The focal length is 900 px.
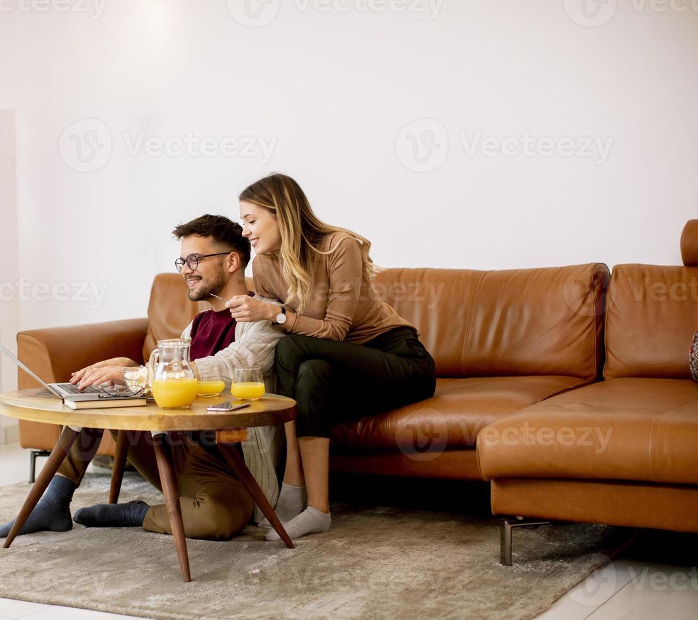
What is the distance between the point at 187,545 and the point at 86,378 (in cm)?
54

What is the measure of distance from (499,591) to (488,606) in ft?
0.35

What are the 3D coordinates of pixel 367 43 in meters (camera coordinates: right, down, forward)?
(0.08, -1.14, 3.84)

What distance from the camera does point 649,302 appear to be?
123 inches

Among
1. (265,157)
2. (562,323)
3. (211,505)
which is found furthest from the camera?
(265,157)

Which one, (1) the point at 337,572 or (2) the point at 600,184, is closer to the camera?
(1) the point at 337,572

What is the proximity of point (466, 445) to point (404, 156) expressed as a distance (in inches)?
60.9

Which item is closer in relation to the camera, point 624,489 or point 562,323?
point 624,489

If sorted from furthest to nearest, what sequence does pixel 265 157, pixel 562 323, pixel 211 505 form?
1. pixel 265 157
2. pixel 562 323
3. pixel 211 505

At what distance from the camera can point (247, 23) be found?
4.07 m

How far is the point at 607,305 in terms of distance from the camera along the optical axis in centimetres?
320

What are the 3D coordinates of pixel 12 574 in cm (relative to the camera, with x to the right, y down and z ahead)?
(-85, 66, 226)

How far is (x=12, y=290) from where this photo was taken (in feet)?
14.7

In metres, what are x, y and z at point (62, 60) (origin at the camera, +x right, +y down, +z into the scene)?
(-1.42, -1.24, 4.45)

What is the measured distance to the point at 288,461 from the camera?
2.64 metres

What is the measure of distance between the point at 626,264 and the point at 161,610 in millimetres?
2098

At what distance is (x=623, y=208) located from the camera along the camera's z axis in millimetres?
3479

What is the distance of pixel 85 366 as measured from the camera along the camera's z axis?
340 centimetres

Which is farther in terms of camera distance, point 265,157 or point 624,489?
point 265,157

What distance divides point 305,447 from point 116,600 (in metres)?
0.72

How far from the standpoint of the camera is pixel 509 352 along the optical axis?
10.6 ft

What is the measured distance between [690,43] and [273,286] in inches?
72.7

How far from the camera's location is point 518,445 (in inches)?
88.7
